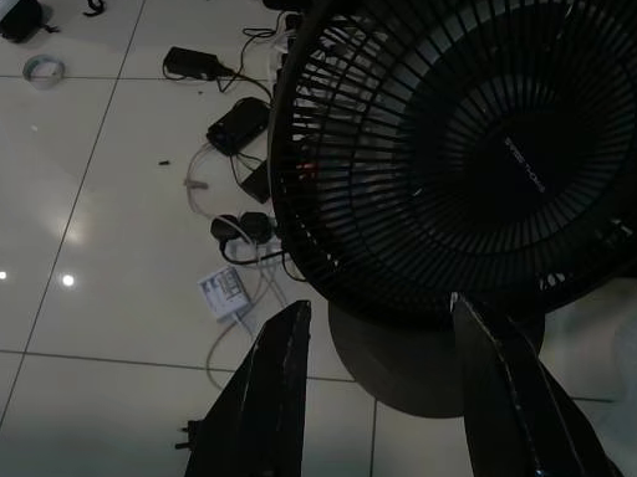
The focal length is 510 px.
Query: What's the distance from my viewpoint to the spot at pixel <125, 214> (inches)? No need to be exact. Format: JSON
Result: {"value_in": 35}
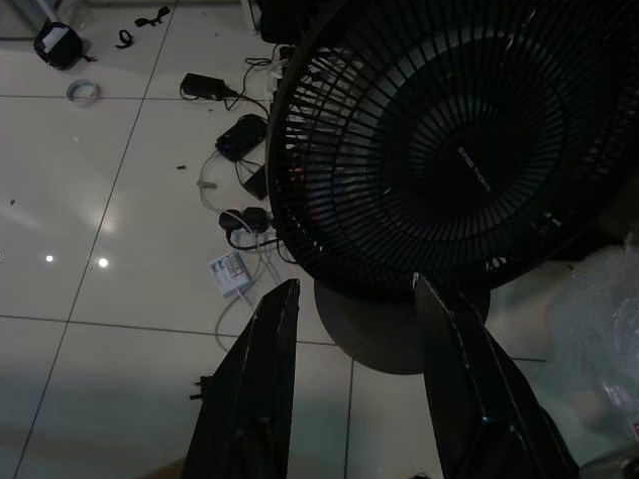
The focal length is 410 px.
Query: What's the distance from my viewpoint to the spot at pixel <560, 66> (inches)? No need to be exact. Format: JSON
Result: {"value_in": 12}
